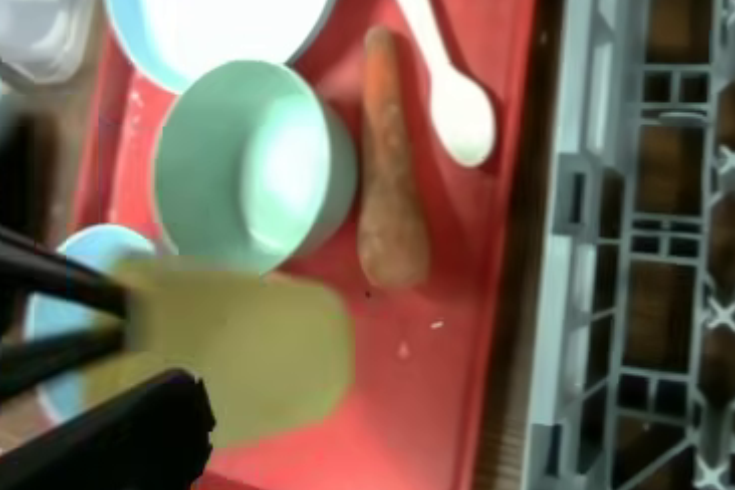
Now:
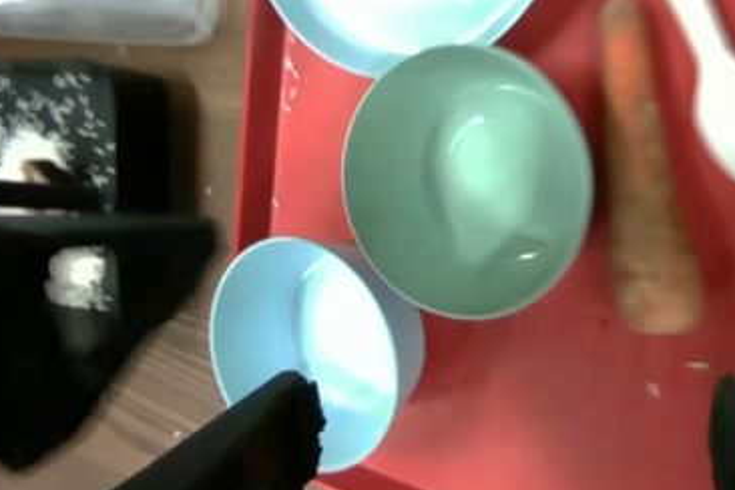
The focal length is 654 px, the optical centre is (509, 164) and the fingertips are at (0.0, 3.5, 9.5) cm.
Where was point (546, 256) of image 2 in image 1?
[312, 230]
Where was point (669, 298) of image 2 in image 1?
[394, 251]
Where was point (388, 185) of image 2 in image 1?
[190, 177]
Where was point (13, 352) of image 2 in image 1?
out of view
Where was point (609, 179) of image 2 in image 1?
[363, 167]
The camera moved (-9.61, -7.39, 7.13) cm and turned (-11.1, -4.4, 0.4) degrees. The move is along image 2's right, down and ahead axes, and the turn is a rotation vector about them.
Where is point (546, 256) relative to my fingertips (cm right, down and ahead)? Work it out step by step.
Same point in image 1: (312, 230)
Lens distortion: small
Without the rotation = (312, 230) rotated by (11.1, 4.4, -0.4) degrees = (366, 104)
Disparity in x = 366 - 546 = -180 px
Pixels from centre = 366 - 509 = -143 px
Depth = (focal length * move right - pixels from centre * move ahead) / disparity = (654 * (-9.61) - (-143) * 7.13) / (-180) = (-6284.94 - (-1019.59)) / (-180) = -5265.35 / (-180) = 29.3 cm
Right of the camera = (x - centre x) * depth / focal length = (546 - 509) * 29.3 / 654 = 1.7 cm
Down from the camera = (y - centre y) * depth / focal length = (256 - 164) * 29.3 / 654 = 4.1 cm
Offset = (right, down, depth) - fingertips = (1.7, 4.1, 29.3) - (0.0, 3.5, 9.5) = (1.7, 0.6, 19.8) cm
Between the fingers? no
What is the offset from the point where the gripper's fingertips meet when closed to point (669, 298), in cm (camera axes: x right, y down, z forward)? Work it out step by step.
Same point in image 1: (394, 251)
Lens distortion: small
Without the rotation = (394, 251) rotated by (11.1, 4.4, -0.4) degrees = (446, 124)
Disparity in x = 446 - 669 = -223 px
Pixels from centre = 446 - 509 = -63 px
Depth = (focal length * move right - pixels from centre * move ahead) / disparity = (654 * (-9.61) - (-63) * 7.13) / (-223) = (-6284.94 - (-449.19)) / (-223) = -5835.75 / (-223) = 26.2 cm
Right of the camera = (x - centre x) * depth / focal length = (669 - 509) * 26.2 / 654 = 6.4 cm
Down from the camera = (y - centre y) * depth / focal length = (298 - 164) * 26.2 / 654 = 5.4 cm
Offset = (right, down, depth) - fingertips = (6.4, 5.4, 26.2) - (0.0, 3.5, 9.5) = (6.4, 1.9, 16.7) cm
Between the fingers? no
